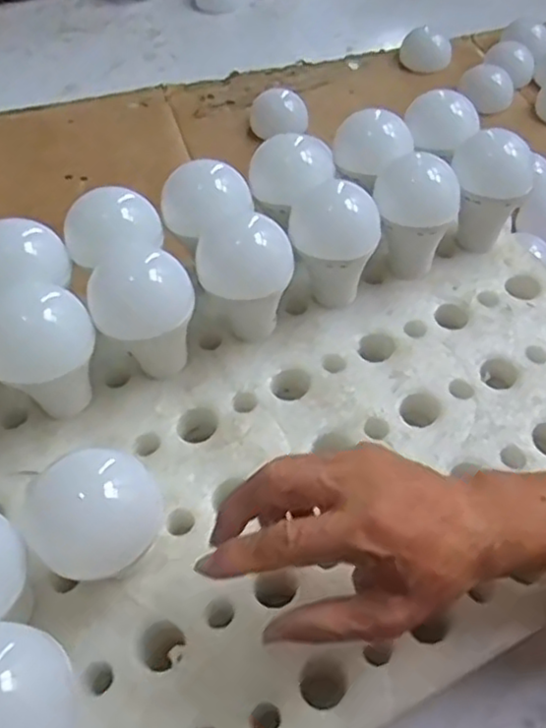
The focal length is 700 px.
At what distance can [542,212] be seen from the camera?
675mm

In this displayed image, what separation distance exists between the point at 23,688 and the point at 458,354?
0.345m

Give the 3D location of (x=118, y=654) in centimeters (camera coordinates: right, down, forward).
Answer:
(-8.4, 16.1, 40.7)

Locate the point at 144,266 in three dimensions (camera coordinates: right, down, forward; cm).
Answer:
(-8.2, -6.4, 46.0)

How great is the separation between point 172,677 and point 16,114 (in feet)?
2.170

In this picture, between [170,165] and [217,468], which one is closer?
[217,468]

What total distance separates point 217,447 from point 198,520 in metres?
0.051

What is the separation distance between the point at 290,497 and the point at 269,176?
0.927 feet

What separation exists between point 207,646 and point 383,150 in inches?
14.73

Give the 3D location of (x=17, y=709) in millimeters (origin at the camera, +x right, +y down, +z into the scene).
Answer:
(-110, 150, 325)

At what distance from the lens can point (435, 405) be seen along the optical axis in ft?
1.605

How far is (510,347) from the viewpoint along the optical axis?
515 mm

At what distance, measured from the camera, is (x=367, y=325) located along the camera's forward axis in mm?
532

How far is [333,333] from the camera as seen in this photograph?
1.723ft

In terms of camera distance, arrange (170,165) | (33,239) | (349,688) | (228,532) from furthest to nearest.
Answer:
(170,165) → (33,239) → (349,688) → (228,532)

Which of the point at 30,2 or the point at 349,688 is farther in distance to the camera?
the point at 30,2

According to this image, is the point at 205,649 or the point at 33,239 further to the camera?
the point at 33,239

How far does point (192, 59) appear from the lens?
0.905 meters

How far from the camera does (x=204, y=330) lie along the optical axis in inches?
21.15

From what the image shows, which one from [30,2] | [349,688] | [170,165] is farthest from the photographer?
[30,2]

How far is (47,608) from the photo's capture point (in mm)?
422

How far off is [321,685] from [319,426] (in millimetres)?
160

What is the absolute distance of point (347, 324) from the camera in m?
0.531
